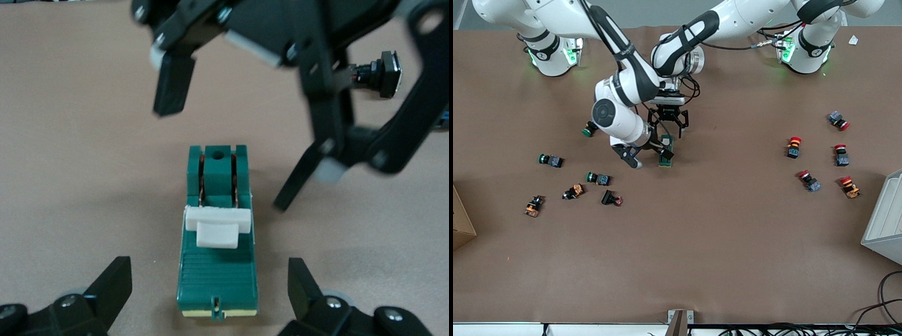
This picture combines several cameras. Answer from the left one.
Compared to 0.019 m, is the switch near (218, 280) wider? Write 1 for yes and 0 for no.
1
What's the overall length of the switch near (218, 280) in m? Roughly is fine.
roughly 0.11 m
